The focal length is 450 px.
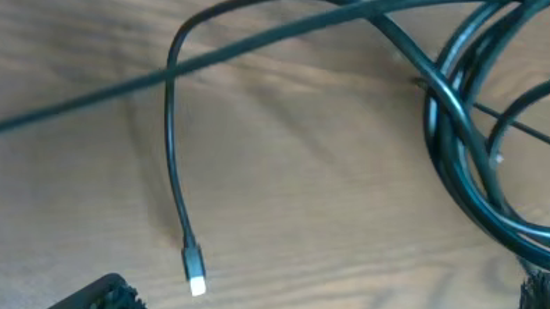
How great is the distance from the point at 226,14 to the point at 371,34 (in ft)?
0.53

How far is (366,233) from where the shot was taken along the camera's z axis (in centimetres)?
38.6

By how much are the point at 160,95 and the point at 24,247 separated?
0.13 m

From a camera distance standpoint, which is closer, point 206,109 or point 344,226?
point 206,109

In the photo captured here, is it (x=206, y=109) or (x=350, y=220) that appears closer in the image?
(x=206, y=109)

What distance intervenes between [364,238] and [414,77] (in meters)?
0.20

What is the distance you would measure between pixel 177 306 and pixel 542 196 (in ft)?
1.51

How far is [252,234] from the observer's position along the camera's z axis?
0.34 m

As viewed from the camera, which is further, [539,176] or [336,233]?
[539,176]

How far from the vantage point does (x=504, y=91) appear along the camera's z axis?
0.55 metres

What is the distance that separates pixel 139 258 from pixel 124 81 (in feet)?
0.39

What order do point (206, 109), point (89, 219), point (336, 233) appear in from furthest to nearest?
point (336, 233) → point (206, 109) → point (89, 219)

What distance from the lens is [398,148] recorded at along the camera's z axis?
0.43m

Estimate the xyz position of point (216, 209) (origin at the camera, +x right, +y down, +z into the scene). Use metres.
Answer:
(-0.040, 0.039, 0.328)

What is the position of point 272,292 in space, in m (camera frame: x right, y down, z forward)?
(-0.001, 0.100, 0.330)

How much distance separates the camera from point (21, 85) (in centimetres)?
29.2

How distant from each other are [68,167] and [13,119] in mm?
42

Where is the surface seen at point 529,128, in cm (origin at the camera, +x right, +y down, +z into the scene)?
(32.5, -3.2, 54.0)

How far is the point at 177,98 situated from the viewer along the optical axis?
13.30 inches

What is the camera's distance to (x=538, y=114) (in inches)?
22.80

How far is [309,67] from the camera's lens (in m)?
0.41

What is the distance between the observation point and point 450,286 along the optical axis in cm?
41.5

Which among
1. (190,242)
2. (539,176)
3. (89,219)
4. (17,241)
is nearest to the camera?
(17,241)
